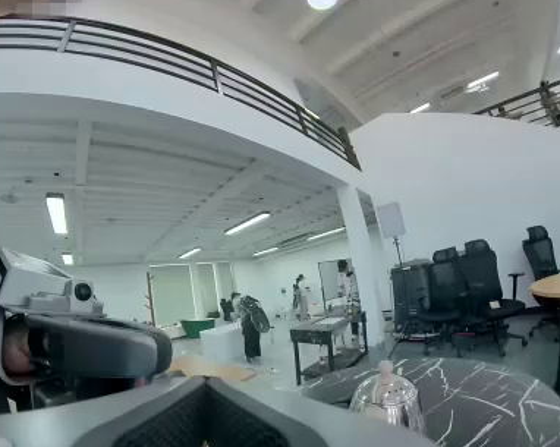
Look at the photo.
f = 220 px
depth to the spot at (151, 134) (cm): 176.4
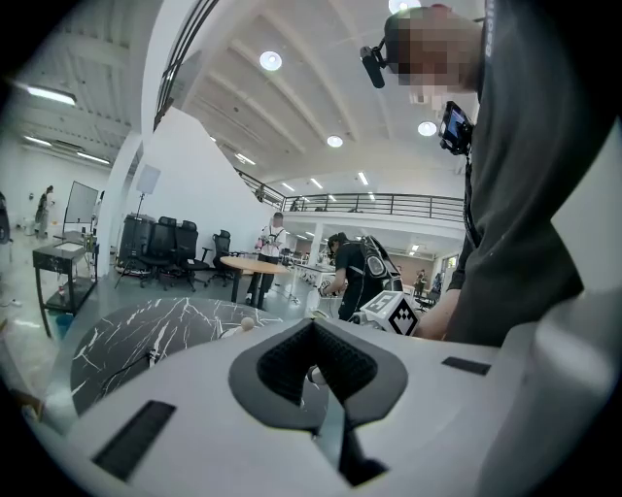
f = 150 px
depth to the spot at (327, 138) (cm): 496.1
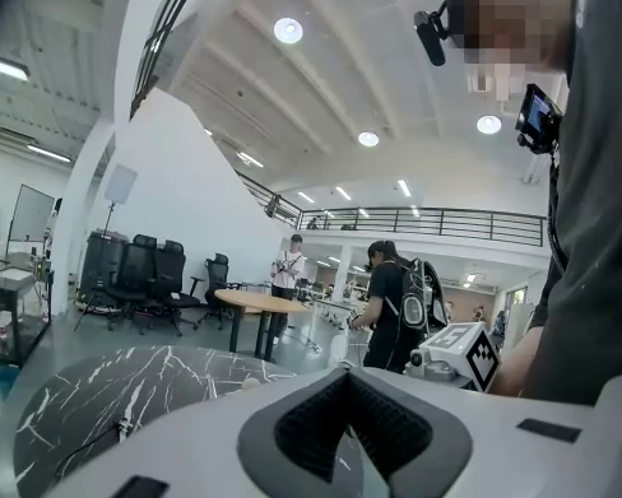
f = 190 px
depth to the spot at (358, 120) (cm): 498.9
